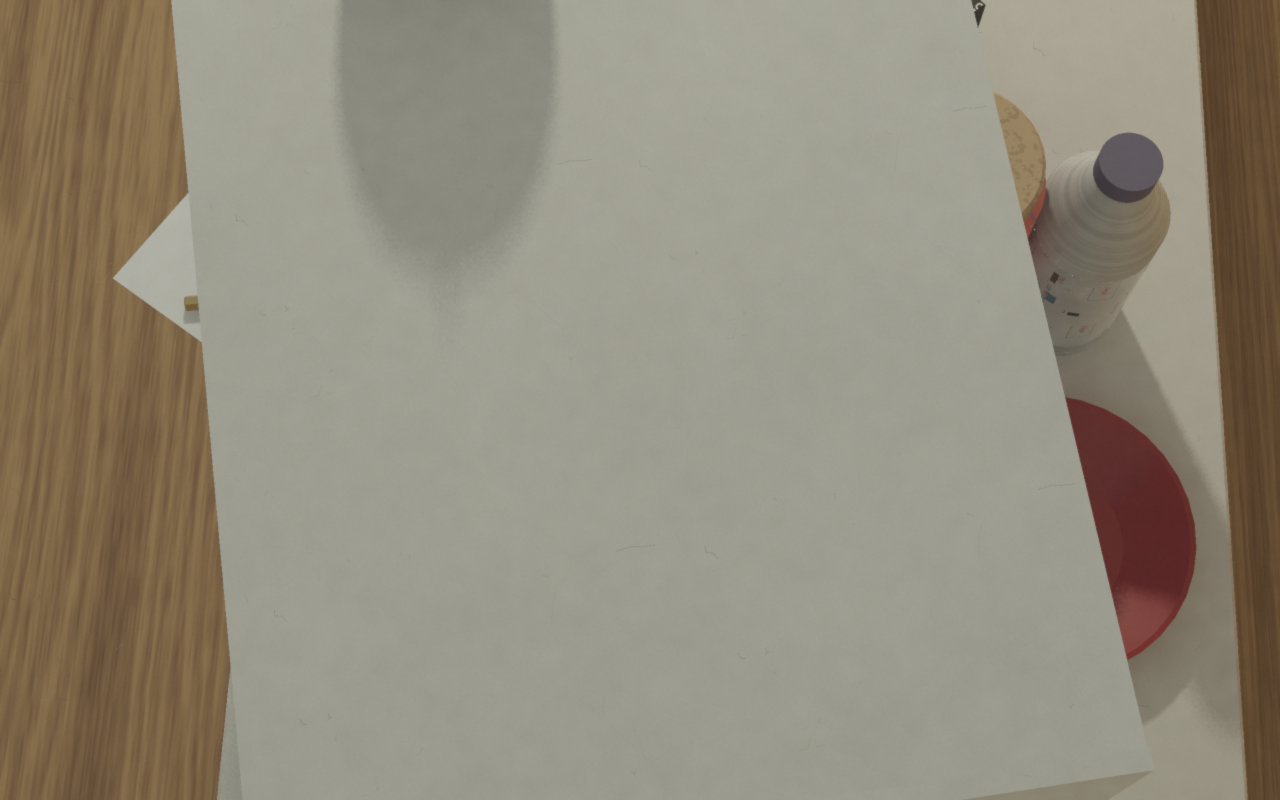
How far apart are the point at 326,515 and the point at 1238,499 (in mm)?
1132

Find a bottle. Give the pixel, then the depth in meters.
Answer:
[1097, 236], 0.974 meters

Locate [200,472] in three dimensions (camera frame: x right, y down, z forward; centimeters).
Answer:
(-37.1, 6.1, 172.0)

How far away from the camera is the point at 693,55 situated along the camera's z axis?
676 millimetres

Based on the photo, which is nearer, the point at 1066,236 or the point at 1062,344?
the point at 1066,236

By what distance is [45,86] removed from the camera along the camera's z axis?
6.034 feet

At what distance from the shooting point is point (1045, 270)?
1.02m

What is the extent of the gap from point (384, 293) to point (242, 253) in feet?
0.16

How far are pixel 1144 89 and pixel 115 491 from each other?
95.2 cm

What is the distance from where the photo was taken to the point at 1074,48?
3.805 ft

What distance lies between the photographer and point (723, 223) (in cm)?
65.6

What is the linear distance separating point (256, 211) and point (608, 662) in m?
0.19

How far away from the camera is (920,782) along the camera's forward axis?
0.60 m

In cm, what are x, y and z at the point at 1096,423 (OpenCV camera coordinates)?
(23.8, 1.2, 106.4)

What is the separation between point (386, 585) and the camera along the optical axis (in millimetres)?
615

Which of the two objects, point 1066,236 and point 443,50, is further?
point 1066,236

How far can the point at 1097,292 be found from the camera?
101.3 centimetres

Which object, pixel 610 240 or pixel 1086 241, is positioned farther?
pixel 1086 241
